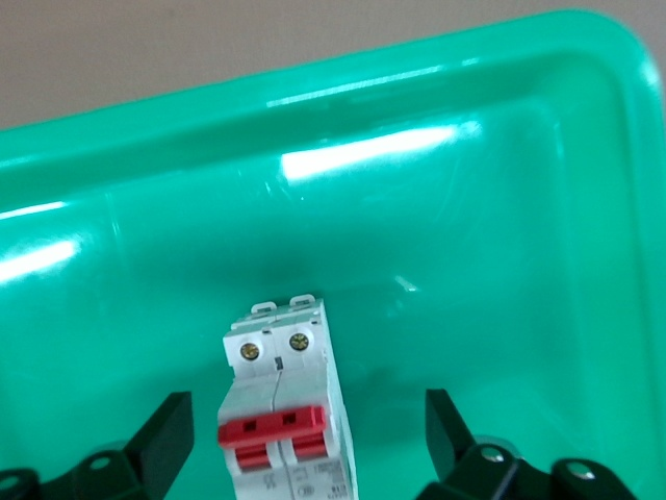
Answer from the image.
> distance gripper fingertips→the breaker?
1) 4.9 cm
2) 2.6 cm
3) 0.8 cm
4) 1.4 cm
1) 4.9 cm
